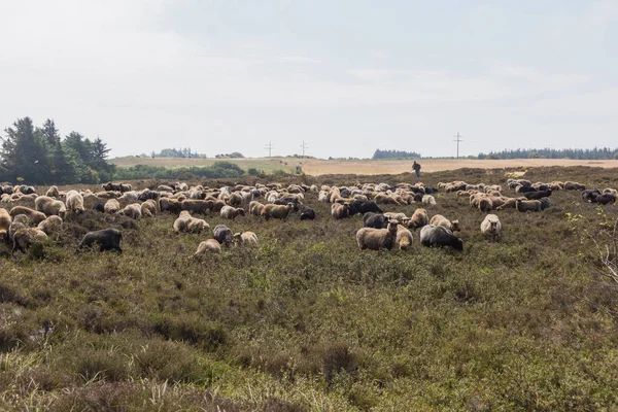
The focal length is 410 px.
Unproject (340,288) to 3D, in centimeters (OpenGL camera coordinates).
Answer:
(85, -225, -1121)

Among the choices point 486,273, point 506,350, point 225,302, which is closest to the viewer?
point 506,350

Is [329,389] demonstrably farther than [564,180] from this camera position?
No

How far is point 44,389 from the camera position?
15.7 feet

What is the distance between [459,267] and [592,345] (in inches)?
218

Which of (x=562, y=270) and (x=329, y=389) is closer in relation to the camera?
(x=329, y=389)

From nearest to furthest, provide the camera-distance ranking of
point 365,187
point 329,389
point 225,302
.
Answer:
point 329,389 → point 225,302 → point 365,187

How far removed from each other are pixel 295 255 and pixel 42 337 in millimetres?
8560

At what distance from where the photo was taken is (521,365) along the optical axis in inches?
269

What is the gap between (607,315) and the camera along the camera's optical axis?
28.8ft

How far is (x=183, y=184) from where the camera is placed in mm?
39219

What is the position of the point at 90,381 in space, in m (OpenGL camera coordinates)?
(-2.61, -2.09, -4.93)

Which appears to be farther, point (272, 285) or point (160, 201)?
point (160, 201)

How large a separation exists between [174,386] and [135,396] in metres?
0.80

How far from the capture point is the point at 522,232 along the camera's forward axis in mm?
17531

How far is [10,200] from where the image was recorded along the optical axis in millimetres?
24172

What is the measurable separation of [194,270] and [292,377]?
21.6ft

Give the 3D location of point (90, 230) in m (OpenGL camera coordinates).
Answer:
(-7.97, -0.88, -15.05)

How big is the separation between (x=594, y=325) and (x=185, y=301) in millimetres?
8978

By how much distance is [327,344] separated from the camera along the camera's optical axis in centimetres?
767

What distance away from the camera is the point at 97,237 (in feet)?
44.0

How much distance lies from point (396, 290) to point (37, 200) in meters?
17.2

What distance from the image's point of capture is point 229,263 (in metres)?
13.4
